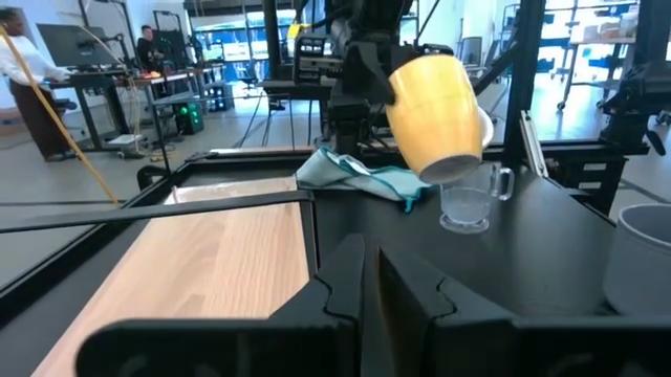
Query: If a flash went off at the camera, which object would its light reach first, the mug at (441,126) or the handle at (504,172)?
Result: The mug.
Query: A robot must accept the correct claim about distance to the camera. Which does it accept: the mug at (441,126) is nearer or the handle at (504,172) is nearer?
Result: The mug is nearer.
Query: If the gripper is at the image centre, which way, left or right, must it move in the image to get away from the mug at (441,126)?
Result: Left.
